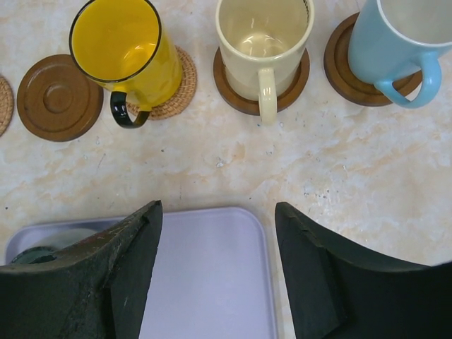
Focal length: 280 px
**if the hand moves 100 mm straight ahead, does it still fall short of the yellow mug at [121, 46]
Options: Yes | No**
Yes

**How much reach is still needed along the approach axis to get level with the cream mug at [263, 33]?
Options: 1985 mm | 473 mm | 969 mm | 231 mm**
231 mm

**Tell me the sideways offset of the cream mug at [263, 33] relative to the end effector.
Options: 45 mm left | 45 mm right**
45 mm right

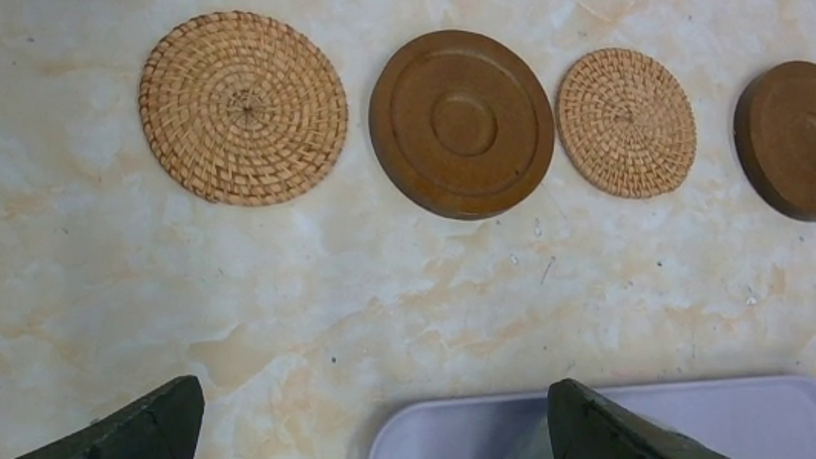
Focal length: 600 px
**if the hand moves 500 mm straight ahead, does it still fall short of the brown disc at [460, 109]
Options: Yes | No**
No

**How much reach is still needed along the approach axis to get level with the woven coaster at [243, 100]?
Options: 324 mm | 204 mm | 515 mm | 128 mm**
204 mm

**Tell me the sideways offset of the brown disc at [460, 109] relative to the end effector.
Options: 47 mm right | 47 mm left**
47 mm right

